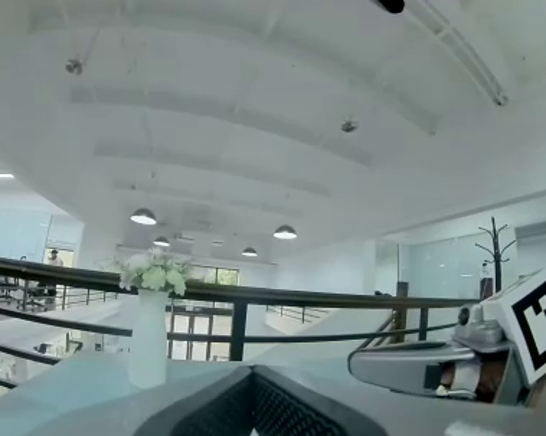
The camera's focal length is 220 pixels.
> Find the difference in distance from the camera, point 186,219 versus point 100,164.
1.90 m
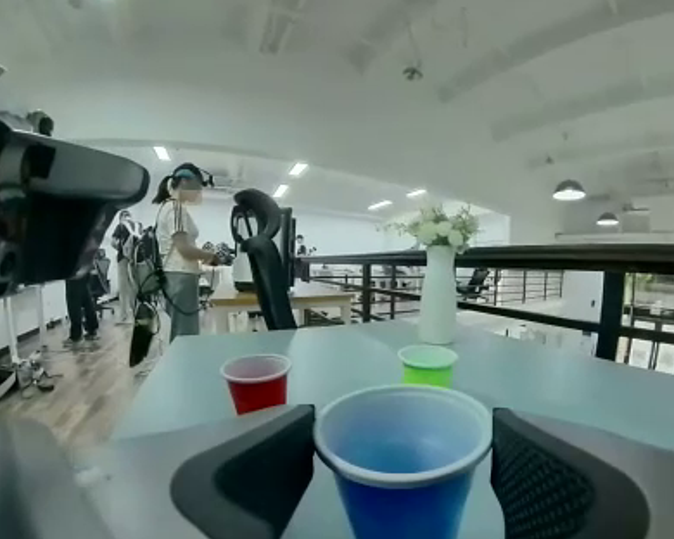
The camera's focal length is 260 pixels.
> Find the difference in distance from the camera, point 235,85 versus the railing at 612,308.
2.28 m
